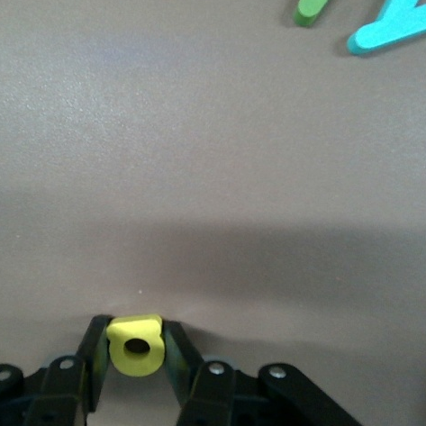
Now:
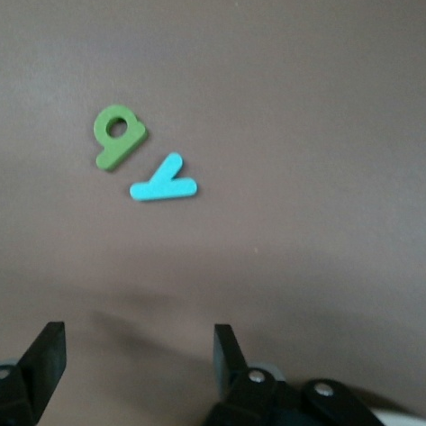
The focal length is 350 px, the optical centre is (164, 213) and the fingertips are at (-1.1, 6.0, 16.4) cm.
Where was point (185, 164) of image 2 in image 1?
out of view
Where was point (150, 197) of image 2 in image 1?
[385, 43]
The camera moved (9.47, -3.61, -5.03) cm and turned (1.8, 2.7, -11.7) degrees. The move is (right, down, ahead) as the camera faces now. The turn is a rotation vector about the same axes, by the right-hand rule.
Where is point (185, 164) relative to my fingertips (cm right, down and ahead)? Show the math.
Match in image 1: out of view, so can't triangulate
Estimated depth ≈ 19.0 cm
Right of the camera = (x - centre x) × depth / focal length = (185 - 164) × 19.0 / 350 = 1.1 cm
Down from the camera = (y - centre y) × depth / focal length = (164 - 213) × 19.0 / 350 = -2.7 cm
Offset = (right, down, depth) - fingertips = (1.1, -2.7, 19.0) - (-1.1, 6.0, 16.4) = (2.2, -8.7, 2.6) cm
Between the fingers? no
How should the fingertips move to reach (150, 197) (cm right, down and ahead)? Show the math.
Match in image 1: (385, 43)
Lens distortion: small
With the camera's turn undone = (385, 43) rotated by (-1.8, -2.7, 11.7) degrees = (387, 105)
Shift in x = 387 - 150 = 237 px
Pixels from centre = 387 - 164 = 223 px
Depth = (focal length × move right - pixels from centre × move ahead) / shift = (350 × 9.47 - 223 × (-5.03)) / 237 = (3314.5 - (-1121.69)) / 237 = 4436.19 / 237 = 18.7 cm
Right of the camera = (x - centre x) × depth / focal length = (150 - 164) × 18.7 / 350 = -0.7 cm
Down from the camera = (y - centre y) × depth / focal length = (197 - 213) × 18.7 / 350 = -0.9 cm
Offset = (right, down, depth) - fingertips = (-0.7, -0.9, 18.7) - (-1.1, 6.0, 16.4) = (0.4, -6.9, 2.3) cm
Between the fingers? no
